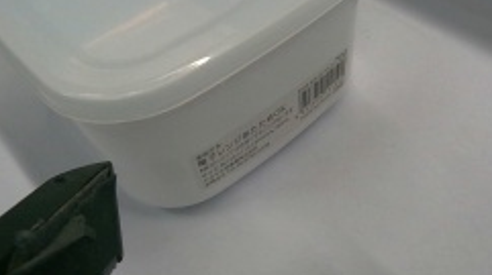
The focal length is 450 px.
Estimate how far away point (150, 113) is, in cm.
11.0
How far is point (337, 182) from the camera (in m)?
0.164
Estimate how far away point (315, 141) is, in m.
0.177
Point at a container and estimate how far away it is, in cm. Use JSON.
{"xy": [231, 76], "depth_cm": 12.4}
